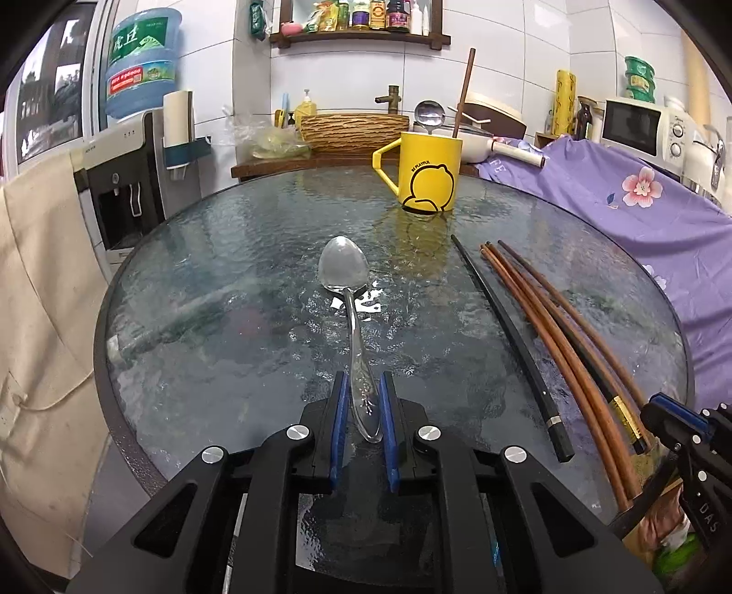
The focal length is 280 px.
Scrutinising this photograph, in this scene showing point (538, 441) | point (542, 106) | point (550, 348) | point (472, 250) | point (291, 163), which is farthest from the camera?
point (542, 106)

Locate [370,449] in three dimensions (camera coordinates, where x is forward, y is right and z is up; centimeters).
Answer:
(11.0, 0.2, -6.1)

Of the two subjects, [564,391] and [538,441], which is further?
[564,391]

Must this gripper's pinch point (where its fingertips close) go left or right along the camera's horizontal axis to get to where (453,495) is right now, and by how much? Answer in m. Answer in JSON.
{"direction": "right", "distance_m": 0.021}

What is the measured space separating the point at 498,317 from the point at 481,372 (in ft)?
0.18

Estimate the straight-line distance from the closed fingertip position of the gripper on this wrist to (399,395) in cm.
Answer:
1.9

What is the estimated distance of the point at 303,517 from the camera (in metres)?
0.08

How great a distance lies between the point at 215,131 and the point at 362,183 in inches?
26.50

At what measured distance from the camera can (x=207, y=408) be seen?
120mm

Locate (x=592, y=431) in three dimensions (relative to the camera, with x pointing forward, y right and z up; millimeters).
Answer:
(101, 121, -66)

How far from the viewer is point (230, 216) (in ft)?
1.13

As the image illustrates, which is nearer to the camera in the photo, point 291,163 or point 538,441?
point 538,441

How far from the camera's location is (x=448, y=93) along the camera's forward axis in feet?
3.16

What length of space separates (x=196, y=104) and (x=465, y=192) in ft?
3.03

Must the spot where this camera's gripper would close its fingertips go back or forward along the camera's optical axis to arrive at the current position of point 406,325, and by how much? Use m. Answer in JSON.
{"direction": "forward", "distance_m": 0.046}

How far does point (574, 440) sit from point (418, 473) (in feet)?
0.34

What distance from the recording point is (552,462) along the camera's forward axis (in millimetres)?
96

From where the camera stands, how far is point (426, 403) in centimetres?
13.0

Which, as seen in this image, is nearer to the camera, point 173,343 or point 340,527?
point 340,527

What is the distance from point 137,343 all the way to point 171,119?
2.464 ft

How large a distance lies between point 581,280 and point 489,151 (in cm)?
73.5

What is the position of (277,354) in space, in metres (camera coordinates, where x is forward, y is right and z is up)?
(0.153, -0.050, -0.027)

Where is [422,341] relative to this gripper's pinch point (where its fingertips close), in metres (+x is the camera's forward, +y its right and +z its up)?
(0.034, 0.034, 0.014)

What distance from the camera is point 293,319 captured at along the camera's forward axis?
17.9 cm

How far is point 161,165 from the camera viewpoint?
57.3cm

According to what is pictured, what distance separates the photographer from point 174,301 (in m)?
0.19

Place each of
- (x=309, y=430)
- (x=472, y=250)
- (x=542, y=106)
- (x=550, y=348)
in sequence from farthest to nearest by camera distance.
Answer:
(x=542, y=106)
(x=472, y=250)
(x=550, y=348)
(x=309, y=430)
